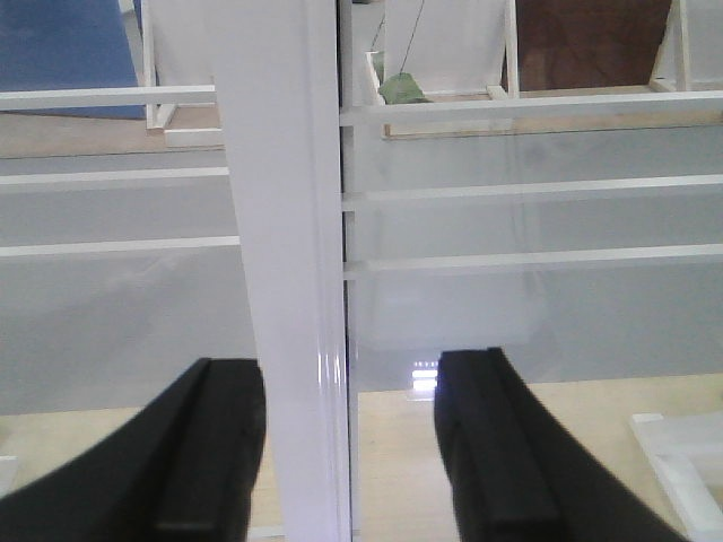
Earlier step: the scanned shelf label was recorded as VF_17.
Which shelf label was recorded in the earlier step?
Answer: VF_17
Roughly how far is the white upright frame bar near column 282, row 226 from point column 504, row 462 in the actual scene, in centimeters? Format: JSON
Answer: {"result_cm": 35.3}
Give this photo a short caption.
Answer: White post and rails before a gripper
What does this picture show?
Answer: Two dark, blurry gripper fingers point toward a white upright post with pale horizontal rails on both sides.
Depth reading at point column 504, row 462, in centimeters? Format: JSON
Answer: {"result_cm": 8.1}
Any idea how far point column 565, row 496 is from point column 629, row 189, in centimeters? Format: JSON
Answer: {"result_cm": 40.3}
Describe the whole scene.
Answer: A wide white post stands near the middle, with light horizontal rails running across grey panels on either side. Behind the top rails are a blue surface on the left, a small green item near the middle and a dark brown panel on the right. Two blurred black gripper fingers reach in from the bottom, over a pale tan surface.
